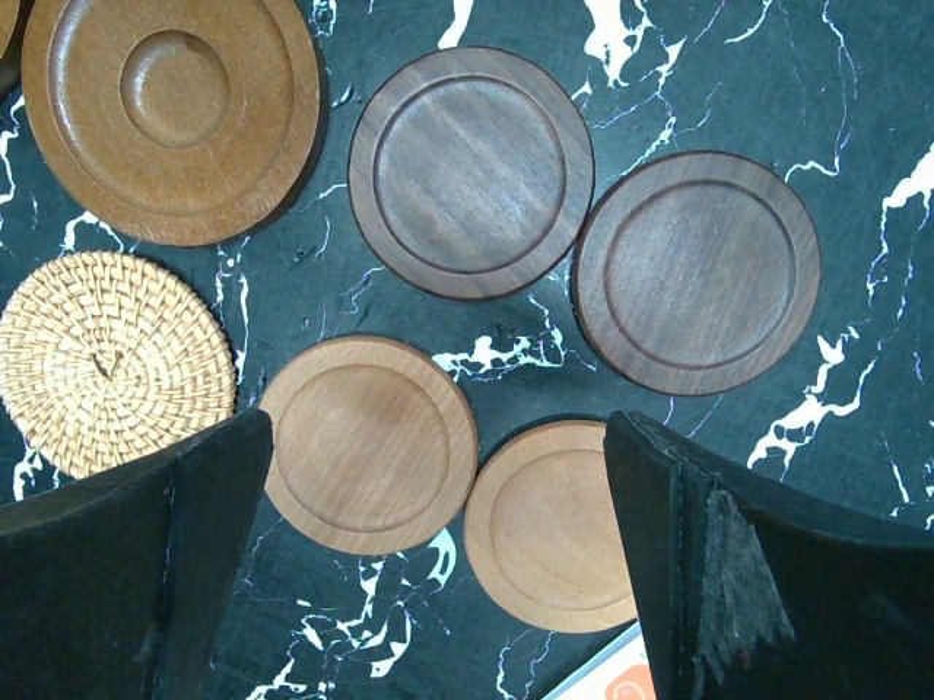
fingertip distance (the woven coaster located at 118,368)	0.15 meters.
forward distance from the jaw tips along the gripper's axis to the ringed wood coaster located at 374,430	0.04 meters.
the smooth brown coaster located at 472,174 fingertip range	0.10 meters.
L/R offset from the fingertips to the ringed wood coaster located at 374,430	Left: 0.03 meters.
